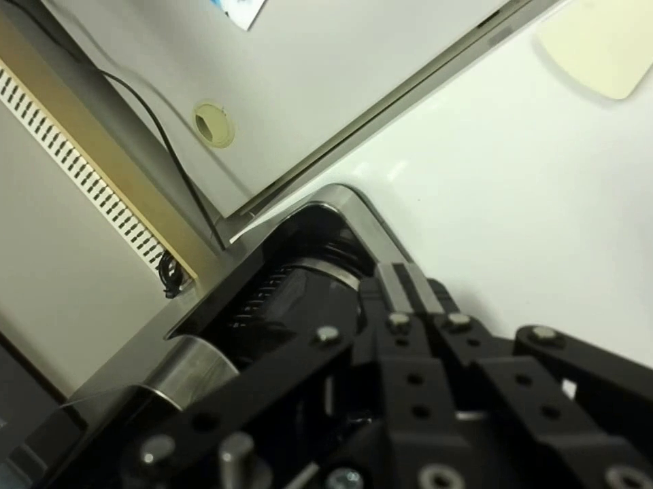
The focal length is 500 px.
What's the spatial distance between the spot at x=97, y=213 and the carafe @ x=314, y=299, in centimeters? 42.7 cm
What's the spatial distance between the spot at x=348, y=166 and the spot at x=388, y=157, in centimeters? 4.1 cm
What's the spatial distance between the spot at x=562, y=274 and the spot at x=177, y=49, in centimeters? 54.9 cm
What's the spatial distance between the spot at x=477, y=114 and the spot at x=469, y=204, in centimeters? 7.7 cm
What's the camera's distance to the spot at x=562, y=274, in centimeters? 42.7 cm
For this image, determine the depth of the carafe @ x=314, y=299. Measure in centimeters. 43.0 cm
